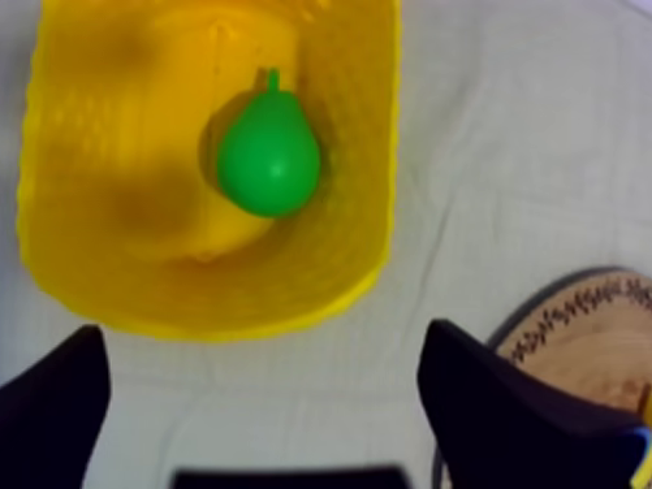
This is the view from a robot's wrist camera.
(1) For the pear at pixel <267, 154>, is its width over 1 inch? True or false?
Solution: true
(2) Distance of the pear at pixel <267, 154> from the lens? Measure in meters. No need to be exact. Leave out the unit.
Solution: 0.29
